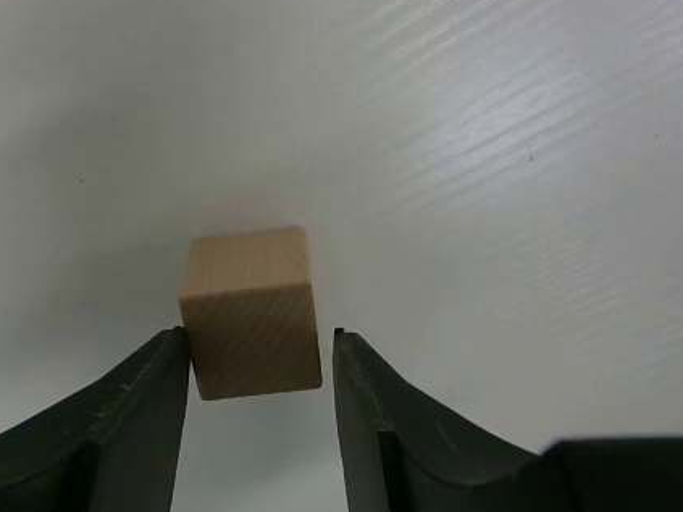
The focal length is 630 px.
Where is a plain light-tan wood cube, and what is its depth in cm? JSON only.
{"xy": [244, 299], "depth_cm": 13.7}
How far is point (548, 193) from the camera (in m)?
0.161
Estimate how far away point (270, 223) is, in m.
0.163
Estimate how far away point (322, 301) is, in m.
0.174
